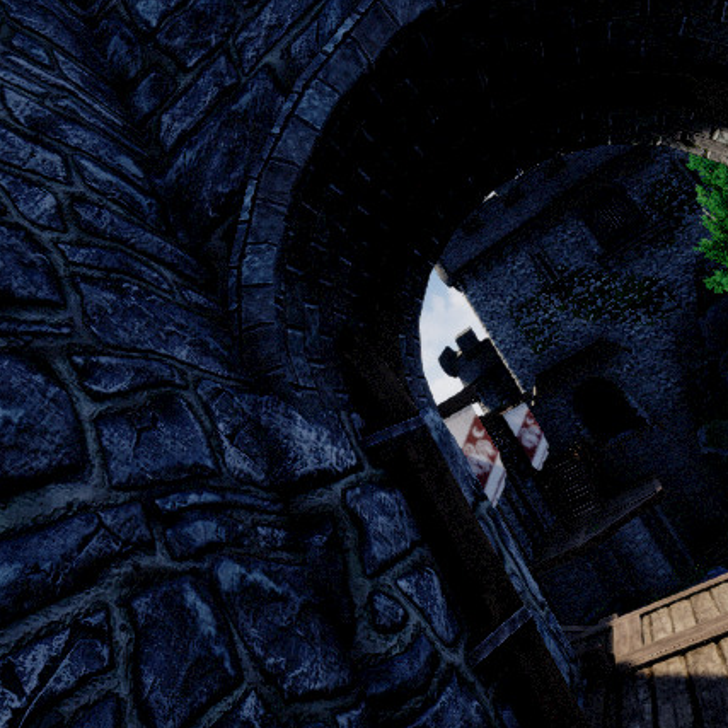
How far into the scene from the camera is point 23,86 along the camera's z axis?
8.66 feet

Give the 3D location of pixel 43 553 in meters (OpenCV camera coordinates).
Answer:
(-0.88, 0.52, 1.55)

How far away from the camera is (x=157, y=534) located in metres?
1.88

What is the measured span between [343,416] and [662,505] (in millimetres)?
31778

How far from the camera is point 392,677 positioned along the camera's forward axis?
2.27 m

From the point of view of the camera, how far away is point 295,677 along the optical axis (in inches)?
80.1

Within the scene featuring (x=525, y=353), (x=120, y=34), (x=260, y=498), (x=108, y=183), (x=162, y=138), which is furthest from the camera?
(x=525, y=353)

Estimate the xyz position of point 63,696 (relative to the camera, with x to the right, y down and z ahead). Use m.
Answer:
(-0.74, 0.82, 1.40)

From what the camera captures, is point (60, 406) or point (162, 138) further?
point (162, 138)

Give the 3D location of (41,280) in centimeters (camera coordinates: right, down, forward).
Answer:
(-120, -31, 207)

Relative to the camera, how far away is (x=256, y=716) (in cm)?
182

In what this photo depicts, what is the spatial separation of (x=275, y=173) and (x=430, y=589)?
2.25 metres

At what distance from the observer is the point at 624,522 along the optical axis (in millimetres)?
22768

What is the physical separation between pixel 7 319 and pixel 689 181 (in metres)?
36.0

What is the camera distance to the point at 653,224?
3054cm

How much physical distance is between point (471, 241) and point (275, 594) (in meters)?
35.1

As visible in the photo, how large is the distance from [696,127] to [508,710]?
3.67 meters

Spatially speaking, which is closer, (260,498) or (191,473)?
(191,473)

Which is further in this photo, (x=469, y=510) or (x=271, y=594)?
(x=469, y=510)

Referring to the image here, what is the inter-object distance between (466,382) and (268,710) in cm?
4061

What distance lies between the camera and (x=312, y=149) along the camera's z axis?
8.97ft

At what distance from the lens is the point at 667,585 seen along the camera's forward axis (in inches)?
862

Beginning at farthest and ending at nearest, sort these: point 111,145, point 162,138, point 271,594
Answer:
1. point 162,138
2. point 111,145
3. point 271,594
